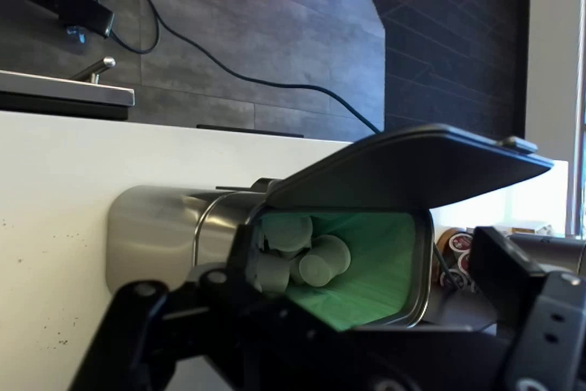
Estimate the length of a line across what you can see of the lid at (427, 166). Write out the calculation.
Actual size ~ 16.2 cm
Endpoints: (267, 192), (527, 151)
Size in the image = sqrt((527 - 267)**2 + (192 - 151)**2) = 263 px
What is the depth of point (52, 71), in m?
1.106
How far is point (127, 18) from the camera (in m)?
1.243
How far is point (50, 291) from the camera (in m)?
0.355
